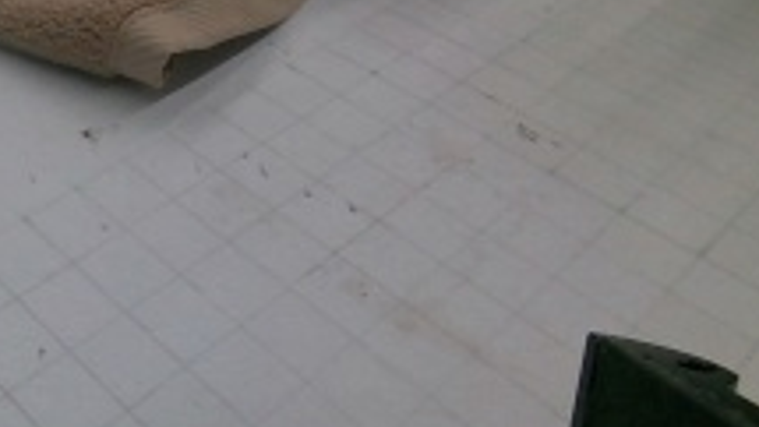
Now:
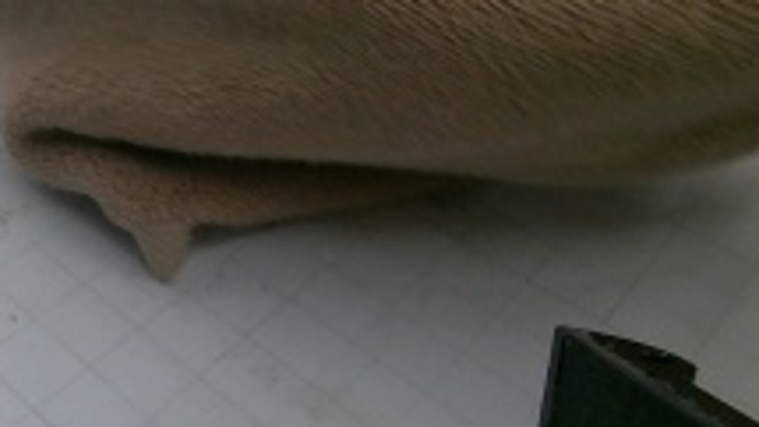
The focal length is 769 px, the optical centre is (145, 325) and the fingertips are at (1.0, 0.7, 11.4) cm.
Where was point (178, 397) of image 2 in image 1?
[268, 305]
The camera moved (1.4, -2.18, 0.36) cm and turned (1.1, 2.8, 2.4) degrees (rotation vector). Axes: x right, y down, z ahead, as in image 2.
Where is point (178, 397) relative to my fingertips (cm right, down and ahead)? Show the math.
Same point in image 1: (268, 305)
Lens distortion: small
With the camera's turn undone = (268, 305) rotated by (-1.1, -2.8, -2.4) degrees = (229, 316)
Disparity in y = 316 - 397 = -81 px
Pixels from centre = 316 - 325 = -9 px
Depth = (focal length × move down - pixels from centre × move ahead) / disparity = (769 × (-2.18) - (-9) × 0.36) / (-81) = (-1676.42 - (-3.24)) / (-81) = -1673.18 / (-81) = 20.7 cm
Right of the camera = (x - centre x) × depth / focal length = (178 - 145) × 20.7 / 769 = 0.9 cm
Down from the camera = (y - centre y) × depth / focal length = (397 - 325) × 20.7 / 769 = 1.9 cm
From the fingertips = (right, down, depth) - fingertips = (0.9, 1.9, 20.7) - (1.0, 0.7, 11.4) = (-0.1, 1.2, 9.3) cm
If I closed now, would that point be between the fingertips? no
